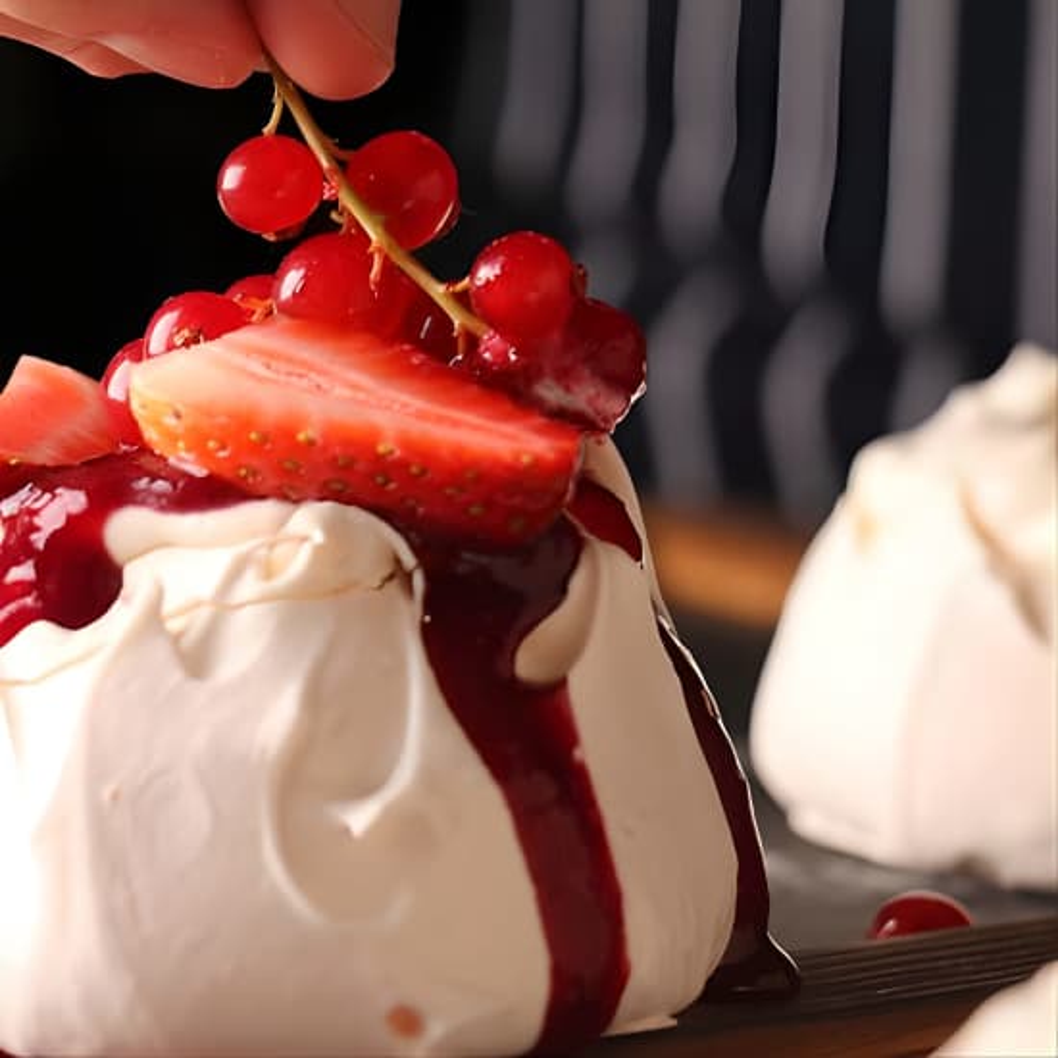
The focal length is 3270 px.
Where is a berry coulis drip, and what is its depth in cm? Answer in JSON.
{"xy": [731, 785], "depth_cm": 26.3}
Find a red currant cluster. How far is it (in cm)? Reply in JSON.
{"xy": [393, 287], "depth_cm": 25.1}
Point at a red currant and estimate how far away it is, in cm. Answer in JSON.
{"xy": [345, 285], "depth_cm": 24.8}
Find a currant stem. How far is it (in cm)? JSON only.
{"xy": [364, 210], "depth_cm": 24.7}
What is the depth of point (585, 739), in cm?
24.5
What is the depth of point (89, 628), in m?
0.242
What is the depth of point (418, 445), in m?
0.241
